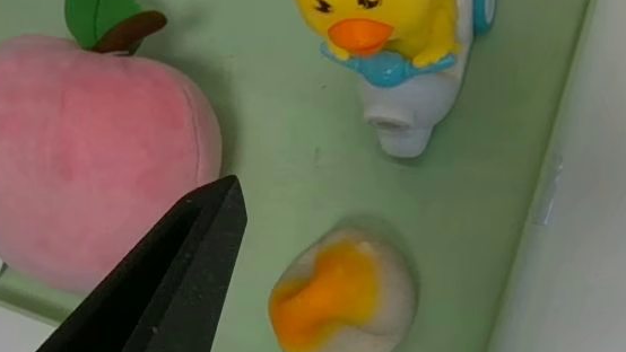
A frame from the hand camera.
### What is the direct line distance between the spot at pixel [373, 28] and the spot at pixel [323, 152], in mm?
Around 110 millimetres.

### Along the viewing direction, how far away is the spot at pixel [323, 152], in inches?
I'd say 14.0 inches.

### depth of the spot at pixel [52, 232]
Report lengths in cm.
Estimated at 31.7 centimetres.

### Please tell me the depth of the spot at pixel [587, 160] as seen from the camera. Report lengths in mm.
Around 306 millimetres.

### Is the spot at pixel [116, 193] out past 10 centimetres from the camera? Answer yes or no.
Yes.

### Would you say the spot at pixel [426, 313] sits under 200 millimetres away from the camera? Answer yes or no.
No.

